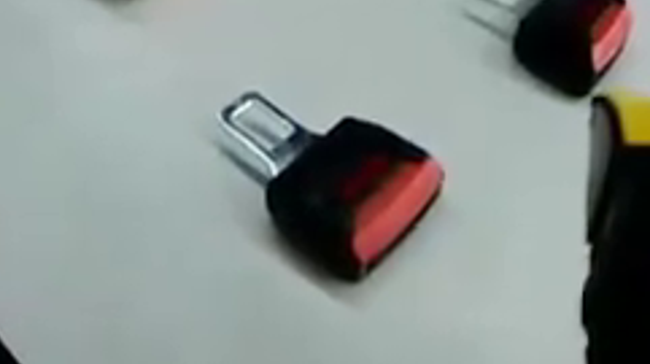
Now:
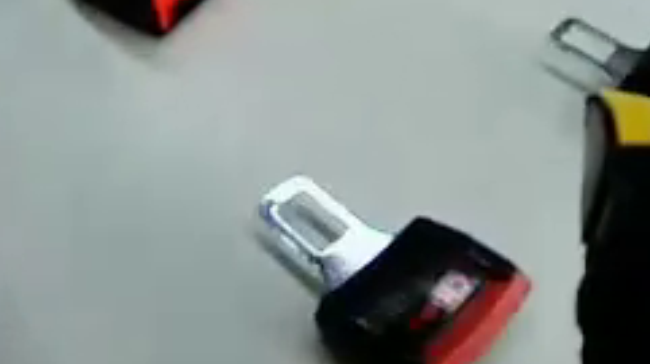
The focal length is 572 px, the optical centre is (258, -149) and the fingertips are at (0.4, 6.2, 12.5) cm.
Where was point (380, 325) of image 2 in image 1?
[314, 197]
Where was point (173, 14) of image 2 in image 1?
out of view
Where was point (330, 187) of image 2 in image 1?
[275, 100]
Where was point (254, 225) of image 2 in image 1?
[213, 134]
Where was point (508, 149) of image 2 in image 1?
[433, 75]
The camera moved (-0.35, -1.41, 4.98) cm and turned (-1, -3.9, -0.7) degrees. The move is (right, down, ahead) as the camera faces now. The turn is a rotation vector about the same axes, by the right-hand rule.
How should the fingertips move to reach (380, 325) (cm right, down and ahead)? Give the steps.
Match in image 1: (314, 197)
Lens distortion: too large to triangulate
Depth ≈ 10.8 cm
Right of the camera ≈ 3.2 cm
Down from the camera ≈ 12.4 cm
From the fingertips = (right, down, depth) − fingertips = (3.2, 12.4, 10.8) − (0.4, 6.2, 12.5) = (2.8, 6.2, -1.7) cm
Between the fingers? no
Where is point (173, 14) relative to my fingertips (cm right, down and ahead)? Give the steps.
Match in image 1: out of view, so can't triangulate
Depth ≈ 25.6 cm
Right of the camera ≈ -3.9 cm
Down from the camera ≈ 7.6 cm
From the fingertips = (right, down, depth) − fingertips = (-3.9, 7.6, 25.6) − (0.4, 6.2, 12.5) = (-4.3, 1.4, 13.1) cm
Between the fingers? no
